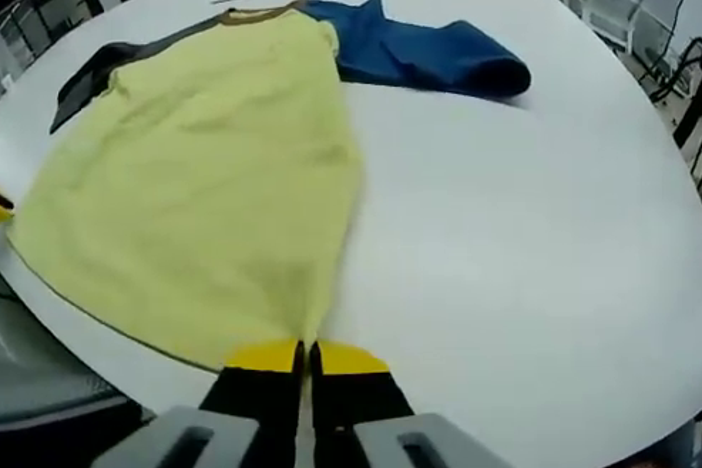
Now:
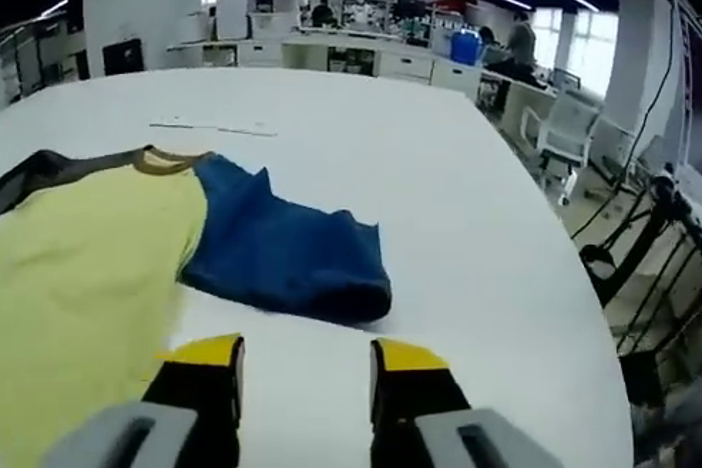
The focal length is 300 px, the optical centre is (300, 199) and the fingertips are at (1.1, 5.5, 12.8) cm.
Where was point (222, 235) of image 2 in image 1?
[360, 45]
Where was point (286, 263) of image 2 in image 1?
[431, 55]
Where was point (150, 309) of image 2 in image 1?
[318, 100]
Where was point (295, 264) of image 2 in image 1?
[438, 55]
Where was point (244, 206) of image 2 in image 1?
[368, 25]
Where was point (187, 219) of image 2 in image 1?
[317, 37]
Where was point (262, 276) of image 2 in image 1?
[416, 65]
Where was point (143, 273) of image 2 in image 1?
[289, 82]
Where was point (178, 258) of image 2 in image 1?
[328, 60]
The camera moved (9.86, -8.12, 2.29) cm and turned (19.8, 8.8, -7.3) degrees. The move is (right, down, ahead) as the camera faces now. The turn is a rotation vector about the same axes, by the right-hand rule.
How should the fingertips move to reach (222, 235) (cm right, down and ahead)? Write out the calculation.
Match in image 1: (360, 45)
Lens distortion: too large to triangulate
Depth ≈ 27.6 cm
Right of the camera ≈ -7.4 cm
Down from the camera ≈ 3.4 cm
From the fingertips = (right, down, depth) − fingertips = (-7.4, 3.4, 27.6) − (1.1, 5.5, 12.8) = (-8.5, -2.1, 14.8) cm
If I closed now, would that point be between the fingertips? no
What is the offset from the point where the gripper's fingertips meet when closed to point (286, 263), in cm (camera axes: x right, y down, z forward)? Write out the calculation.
Match in image 1: (431, 55)
Lens distortion: too large to triangulate
Depth ≈ 24.6 cm
Right of the camera ≈ -1.1 cm
Down from the camera ≈ 5.4 cm
From the fingertips = (right, down, depth) − fingertips = (-1.1, 5.4, 24.6) − (1.1, 5.5, 12.8) = (-2.2, -0.1, 11.8) cm
If I closed now, would that point be between the fingertips? no
